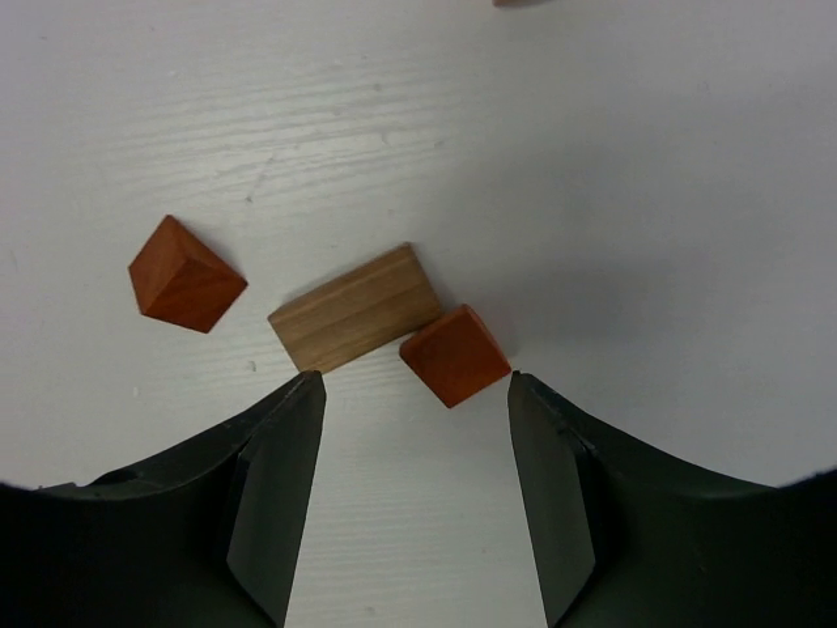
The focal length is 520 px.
- Would a block dropped immediately to the image-left of the orange-red block seen at x=187, y=287 crowd the space between the orange-red block seen at x=187, y=287 and the tan wooden block seen at x=385, y=300?
- No.
- If the small orange block seen at x=454, y=353 is nudged a bit to the left in the camera view, does the horizontal gap between it and the orange-red block seen at x=187, y=287 shrink?
- Yes.
